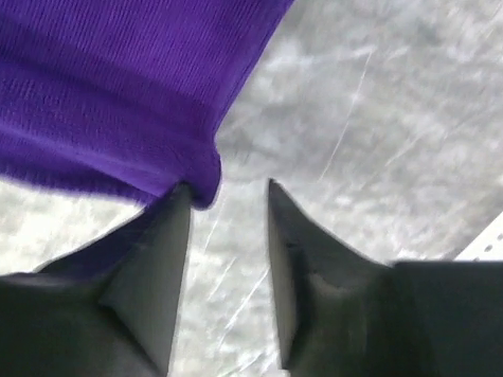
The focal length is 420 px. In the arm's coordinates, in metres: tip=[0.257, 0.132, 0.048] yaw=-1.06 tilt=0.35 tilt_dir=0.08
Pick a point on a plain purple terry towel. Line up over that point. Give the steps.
Plain purple terry towel: at (84, 30)
Going straight down, the gripper lands at: (220, 151)
Offset right in the picture ≈ -0.044 m
Offset up in the picture ≈ 0.052 m
Picture right, in the arm's axes = (cos(yaw), sin(yaw)) = (cos(-1.06), sin(-1.06)) = (0.489, -0.872)
Picture up, in the arm's axes = (-sin(yaw), cos(yaw)) = (0.872, 0.489)
Move = offset right × picture right + offset up × picture up = -0.044 × (0.489, -0.872) + 0.052 × (0.872, 0.489) = (0.024, 0.064) m
Goal = tip + move = (0.257, 0.132) + (0.024, 0.064) = (0.281, 0.196) m
Distance to move = √(0.024² + 0.064²) = 0.068 m
Lined up to begin with (within 0.02 m)? 0.068 ≥ 0.02, so no
